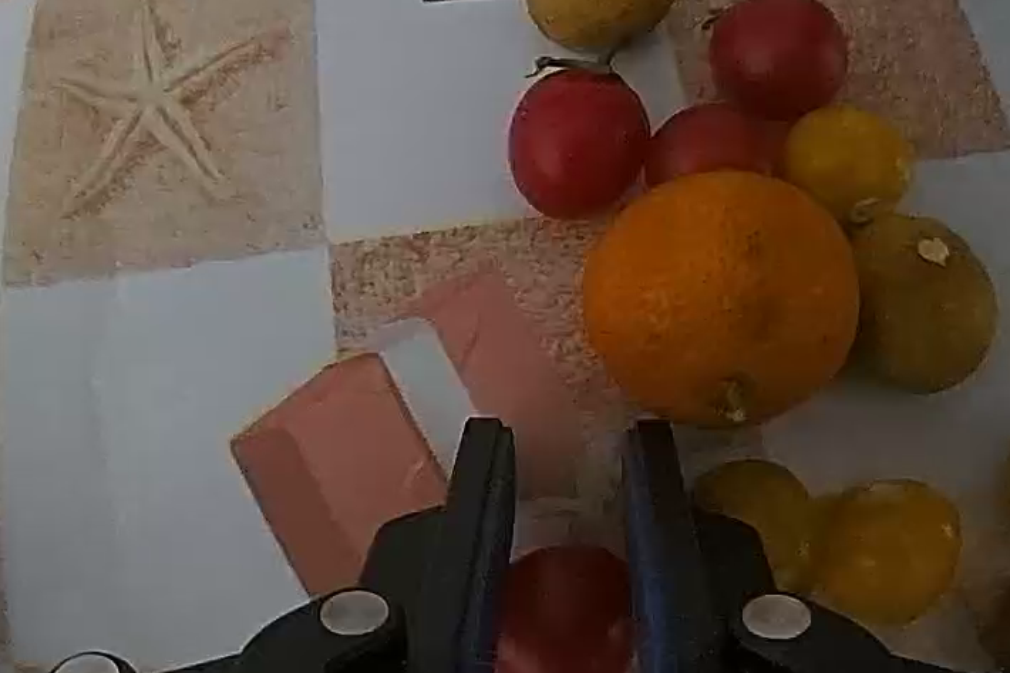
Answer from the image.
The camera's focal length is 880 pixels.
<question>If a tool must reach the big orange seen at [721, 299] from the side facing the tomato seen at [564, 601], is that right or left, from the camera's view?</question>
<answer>Left</answer>
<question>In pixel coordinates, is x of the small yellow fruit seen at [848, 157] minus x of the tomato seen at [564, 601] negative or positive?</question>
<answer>Positive</answer>
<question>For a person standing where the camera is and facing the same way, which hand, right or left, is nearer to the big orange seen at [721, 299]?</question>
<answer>Right</answer>
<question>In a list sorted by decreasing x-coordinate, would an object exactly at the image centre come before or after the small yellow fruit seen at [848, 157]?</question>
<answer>After</answer>
